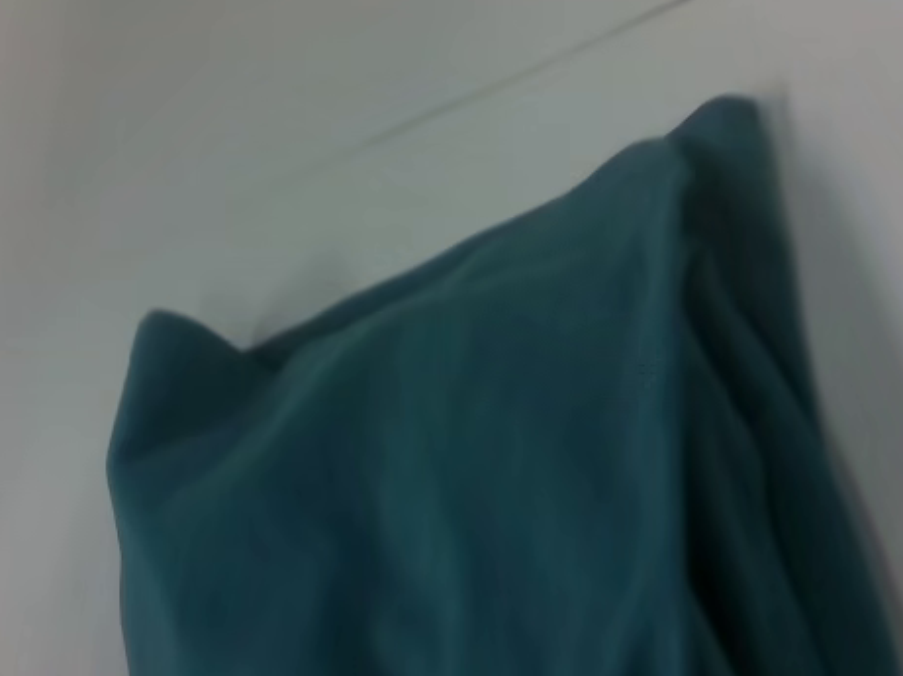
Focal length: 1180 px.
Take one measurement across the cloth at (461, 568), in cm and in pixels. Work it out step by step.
Actual size ≈ 20.4 cm
Edges: (127, 651), (832, 477)
Size in pixels = √((832 - 127)² + (651 - 477)²) = 726 px
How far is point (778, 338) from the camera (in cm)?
30.3
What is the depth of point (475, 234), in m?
0.403
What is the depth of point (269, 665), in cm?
30.6
